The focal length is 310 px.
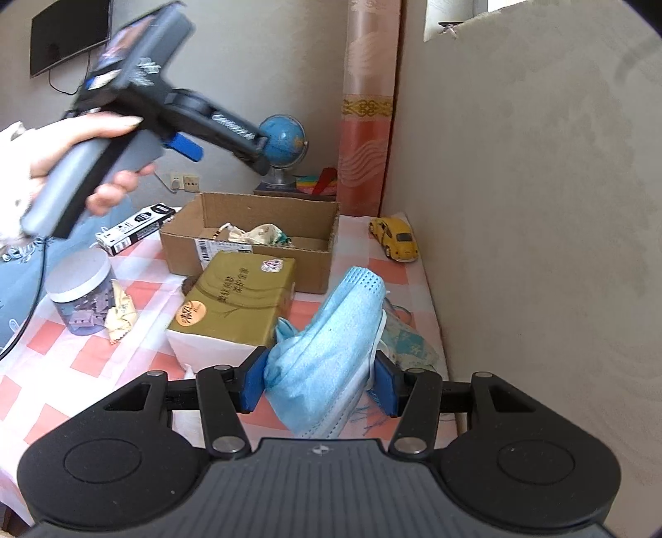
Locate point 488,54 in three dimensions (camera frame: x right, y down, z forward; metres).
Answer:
(0.171, -0.236, 0.215)

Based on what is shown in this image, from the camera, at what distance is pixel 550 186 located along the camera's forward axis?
0.157m

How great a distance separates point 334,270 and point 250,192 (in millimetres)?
1112

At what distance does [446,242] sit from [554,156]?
216 millimetres

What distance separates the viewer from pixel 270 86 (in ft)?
3.593

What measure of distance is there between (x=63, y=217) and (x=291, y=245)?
32.0 centimetres

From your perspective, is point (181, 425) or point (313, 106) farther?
point (313, 106)

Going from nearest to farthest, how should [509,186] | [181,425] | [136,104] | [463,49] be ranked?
1. [136,104]
2. [509,186]
3. [181,425]
4. [463,49]

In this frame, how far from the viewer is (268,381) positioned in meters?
0.120

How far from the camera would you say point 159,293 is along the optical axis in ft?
1.230

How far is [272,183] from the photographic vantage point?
47.69 inches

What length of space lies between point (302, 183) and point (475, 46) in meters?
1.000

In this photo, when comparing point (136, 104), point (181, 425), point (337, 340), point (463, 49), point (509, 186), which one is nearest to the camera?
point (337, 340)

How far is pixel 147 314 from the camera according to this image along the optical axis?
34.2 cm

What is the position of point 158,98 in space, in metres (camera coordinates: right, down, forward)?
(-0.109, -0.124, 0.157)

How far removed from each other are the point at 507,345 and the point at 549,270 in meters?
0.070

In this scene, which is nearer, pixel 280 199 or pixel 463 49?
pixel 463 49

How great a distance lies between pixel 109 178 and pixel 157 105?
69 millimetres

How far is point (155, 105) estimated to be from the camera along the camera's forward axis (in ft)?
0.524

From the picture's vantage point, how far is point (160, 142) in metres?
0.208

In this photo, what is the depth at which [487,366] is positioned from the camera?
8.92 inches

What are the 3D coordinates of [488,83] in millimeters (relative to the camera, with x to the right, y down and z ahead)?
(168, -203, 230)

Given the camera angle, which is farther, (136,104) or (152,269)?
(152,269)
